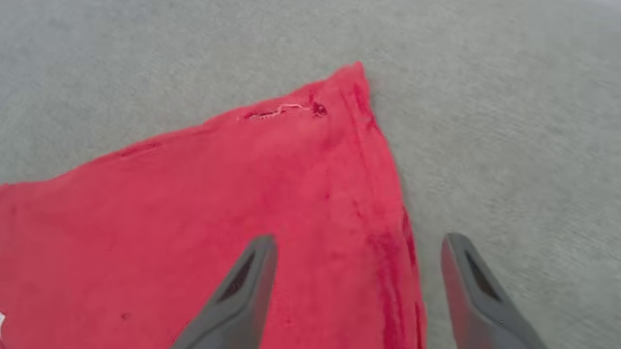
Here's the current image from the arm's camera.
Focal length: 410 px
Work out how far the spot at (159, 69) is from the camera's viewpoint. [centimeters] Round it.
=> 31
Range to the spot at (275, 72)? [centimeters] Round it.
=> 28
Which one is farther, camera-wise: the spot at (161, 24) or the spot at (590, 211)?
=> spot at (161, 24)
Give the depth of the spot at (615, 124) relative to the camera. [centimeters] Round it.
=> 22
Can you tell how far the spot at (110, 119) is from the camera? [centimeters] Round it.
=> 30
